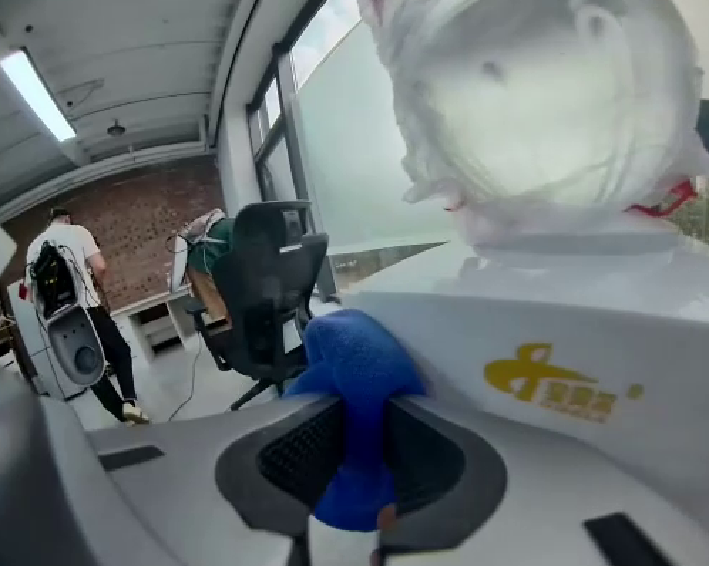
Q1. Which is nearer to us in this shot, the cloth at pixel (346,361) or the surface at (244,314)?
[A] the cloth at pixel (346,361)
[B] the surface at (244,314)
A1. A

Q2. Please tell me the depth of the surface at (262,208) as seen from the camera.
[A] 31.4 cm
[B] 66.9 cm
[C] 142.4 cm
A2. B

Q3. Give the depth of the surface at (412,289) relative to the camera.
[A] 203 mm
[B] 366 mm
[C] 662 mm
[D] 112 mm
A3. D

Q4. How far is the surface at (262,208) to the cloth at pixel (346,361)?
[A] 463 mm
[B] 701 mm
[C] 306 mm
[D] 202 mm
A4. B

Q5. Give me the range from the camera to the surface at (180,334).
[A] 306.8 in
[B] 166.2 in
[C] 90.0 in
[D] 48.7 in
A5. C

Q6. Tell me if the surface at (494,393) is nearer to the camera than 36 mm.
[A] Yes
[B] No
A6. B

